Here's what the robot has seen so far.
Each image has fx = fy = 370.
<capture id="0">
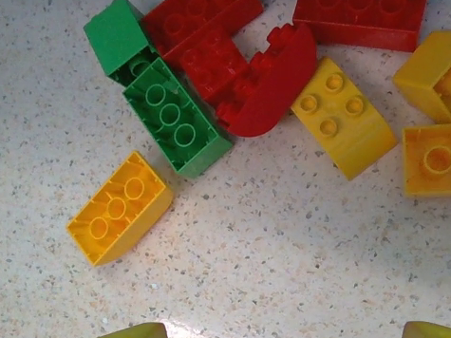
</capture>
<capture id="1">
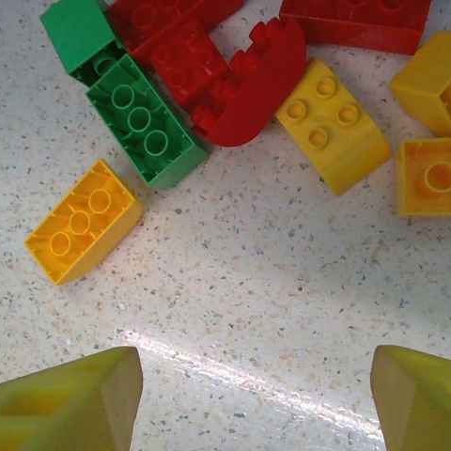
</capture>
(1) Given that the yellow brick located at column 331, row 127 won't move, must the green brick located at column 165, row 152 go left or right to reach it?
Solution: right
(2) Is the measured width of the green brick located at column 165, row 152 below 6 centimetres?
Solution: yes
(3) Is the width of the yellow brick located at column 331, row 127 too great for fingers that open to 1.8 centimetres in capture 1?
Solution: yes
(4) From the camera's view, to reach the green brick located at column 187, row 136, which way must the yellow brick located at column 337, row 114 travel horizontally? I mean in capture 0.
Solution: left
